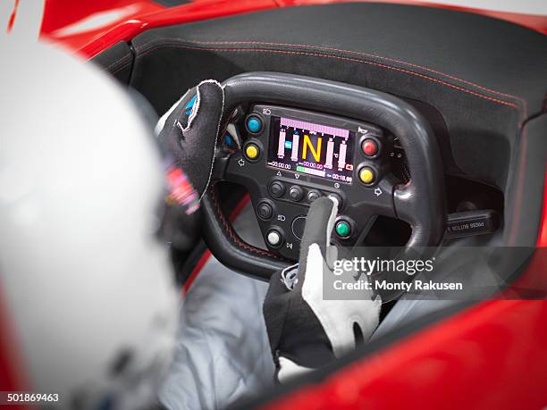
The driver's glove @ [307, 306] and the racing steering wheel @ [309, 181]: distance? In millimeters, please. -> Roughly 209 millimeters
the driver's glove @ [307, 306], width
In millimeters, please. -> Roughly 123 millimeters
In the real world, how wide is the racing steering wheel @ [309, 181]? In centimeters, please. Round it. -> Roughly 27 centimeters
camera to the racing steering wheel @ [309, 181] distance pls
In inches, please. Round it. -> Roughly 54 inches
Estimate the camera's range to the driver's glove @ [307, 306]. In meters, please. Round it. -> Roughly 1.21 meters
